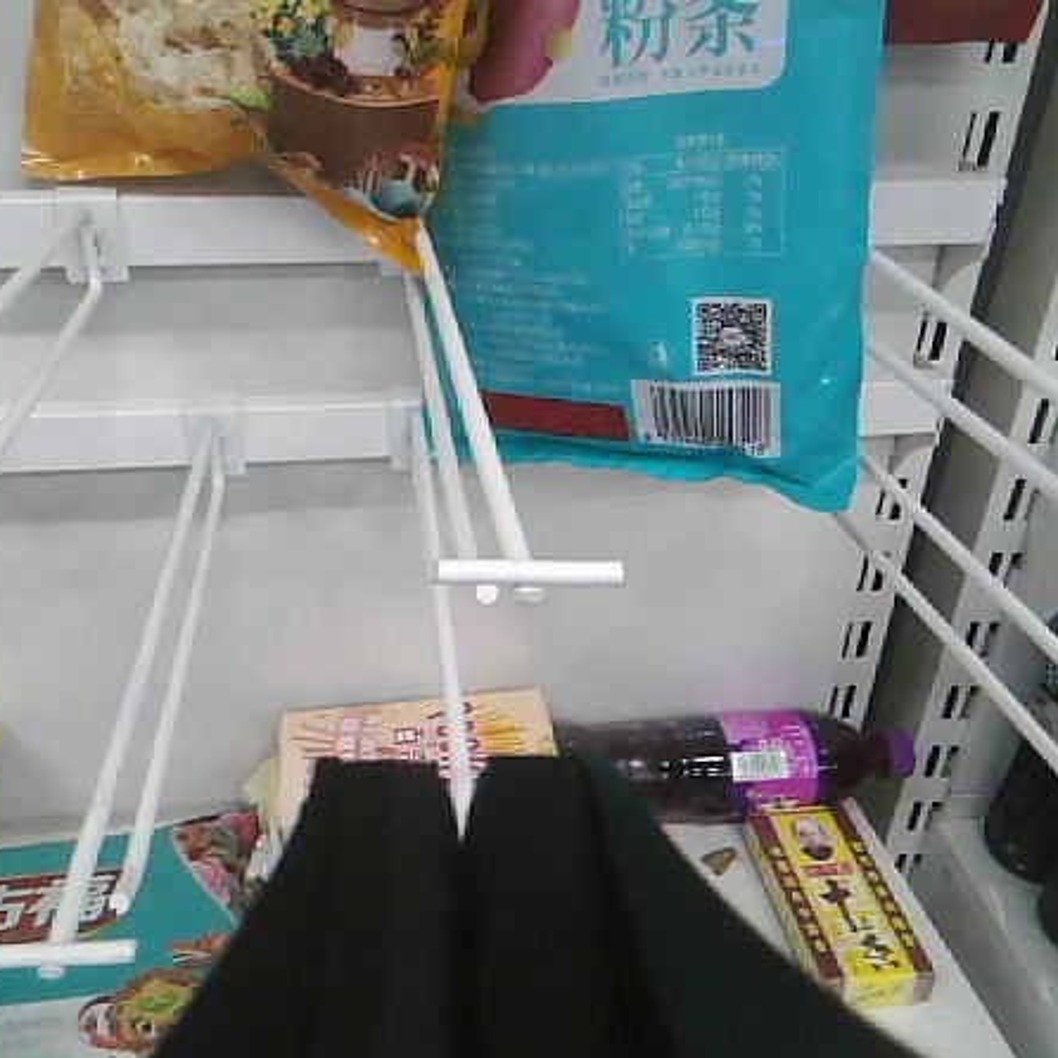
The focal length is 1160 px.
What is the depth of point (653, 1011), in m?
0.072
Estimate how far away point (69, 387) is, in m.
0.548
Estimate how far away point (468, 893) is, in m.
0.094
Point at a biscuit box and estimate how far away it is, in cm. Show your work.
Location: (850, 935)
Opposite edges: (788, 809), (885, 1004)
Apparent span = √((885 − 788)² + (1004 − 809)²) = 218 px
Physical span ≈ 11.9 cm
Depth = focal length × physical span ÷ apparent span = 1160 × 11.9 ÷ 218 = 63.3 cm
